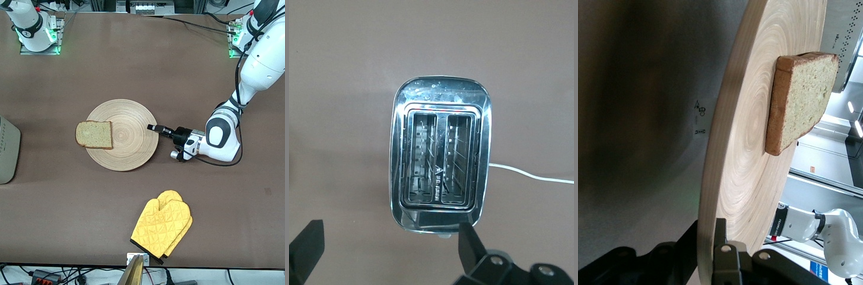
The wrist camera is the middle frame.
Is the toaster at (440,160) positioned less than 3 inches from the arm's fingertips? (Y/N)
N

